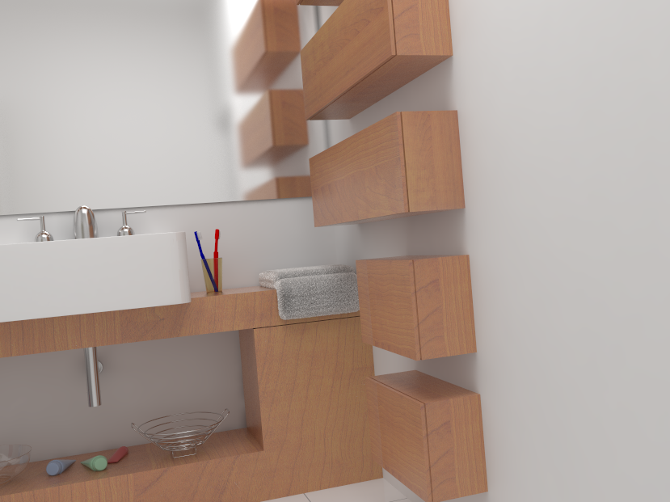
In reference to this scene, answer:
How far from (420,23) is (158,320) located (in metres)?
1.26

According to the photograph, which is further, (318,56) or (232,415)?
(232,415)

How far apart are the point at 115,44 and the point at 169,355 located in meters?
1.17

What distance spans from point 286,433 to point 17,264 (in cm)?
102

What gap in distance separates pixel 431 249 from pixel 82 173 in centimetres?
137

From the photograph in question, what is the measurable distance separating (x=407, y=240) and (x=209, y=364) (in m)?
1.03

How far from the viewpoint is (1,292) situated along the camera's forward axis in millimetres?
2052

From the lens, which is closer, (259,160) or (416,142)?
(416,142)

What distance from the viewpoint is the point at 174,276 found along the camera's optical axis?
218 centimetres

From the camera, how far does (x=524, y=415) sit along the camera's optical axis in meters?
1.59

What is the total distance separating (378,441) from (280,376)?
0.52 m

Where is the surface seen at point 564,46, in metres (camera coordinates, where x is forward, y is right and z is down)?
(1.33, 0.43, -0.38)

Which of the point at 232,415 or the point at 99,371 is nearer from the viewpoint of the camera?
the point at 99,371

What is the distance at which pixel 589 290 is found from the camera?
1318 millimetres

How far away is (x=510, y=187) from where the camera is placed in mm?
1560

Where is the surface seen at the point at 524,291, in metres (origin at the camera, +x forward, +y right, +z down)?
(1.54, 0.41, 0.09)

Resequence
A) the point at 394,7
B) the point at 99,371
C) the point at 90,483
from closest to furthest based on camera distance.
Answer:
the point at 394,7 → the point at 90,483 → the point at 99,371

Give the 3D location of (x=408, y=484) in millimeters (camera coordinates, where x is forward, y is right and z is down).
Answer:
(1858, 191, 606)

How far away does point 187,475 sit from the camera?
7.79 feet

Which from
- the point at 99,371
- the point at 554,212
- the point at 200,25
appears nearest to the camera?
the point at 554,212

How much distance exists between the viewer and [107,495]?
2.30m

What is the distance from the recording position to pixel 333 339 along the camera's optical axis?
2.52 meters

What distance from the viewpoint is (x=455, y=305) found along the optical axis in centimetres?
176
